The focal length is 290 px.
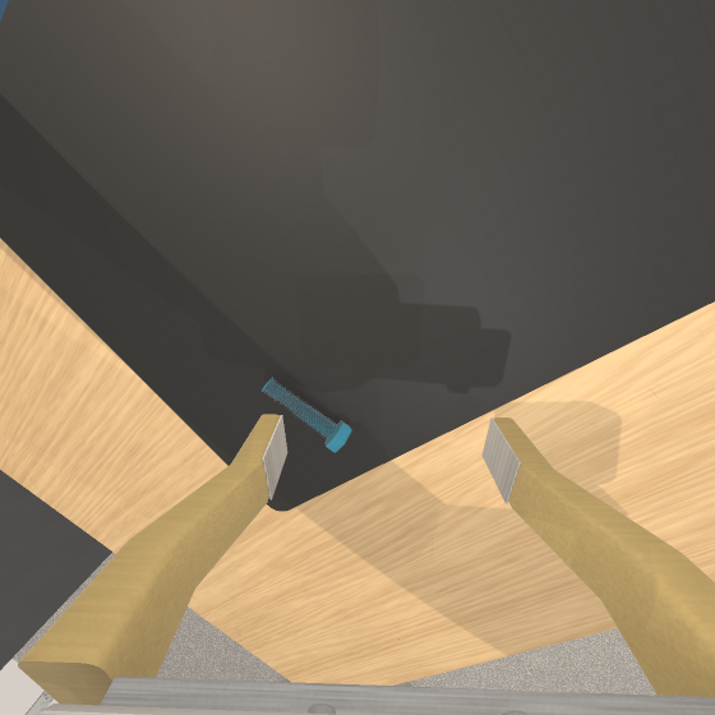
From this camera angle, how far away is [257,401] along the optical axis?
20.8cm

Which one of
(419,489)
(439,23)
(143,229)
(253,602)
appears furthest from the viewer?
(253,602)

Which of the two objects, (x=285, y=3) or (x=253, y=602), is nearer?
(x=285, y=3)

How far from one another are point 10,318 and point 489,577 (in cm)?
42.1

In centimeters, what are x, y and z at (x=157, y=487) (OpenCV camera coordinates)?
(-17.8, 11.6, 26.2)

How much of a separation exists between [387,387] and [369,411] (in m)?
0.022

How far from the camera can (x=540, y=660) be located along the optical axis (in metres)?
1.341

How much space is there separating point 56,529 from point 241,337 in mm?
902

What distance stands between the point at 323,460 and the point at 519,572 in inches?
7.08

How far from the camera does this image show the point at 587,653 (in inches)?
50.05

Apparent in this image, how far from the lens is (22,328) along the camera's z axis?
21.9 cm

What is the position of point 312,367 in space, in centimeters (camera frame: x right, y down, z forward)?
(-3.0, 0.6, 19.1)

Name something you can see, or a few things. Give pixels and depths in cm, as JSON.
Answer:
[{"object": "bolt", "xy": [310, 415], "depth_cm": 18.9}]

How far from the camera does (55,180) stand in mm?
172

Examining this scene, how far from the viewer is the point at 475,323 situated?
0.540 ft

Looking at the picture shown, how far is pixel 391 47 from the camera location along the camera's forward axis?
0.127m

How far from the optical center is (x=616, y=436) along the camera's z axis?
0.178m

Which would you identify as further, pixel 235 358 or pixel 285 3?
pixel 235 358
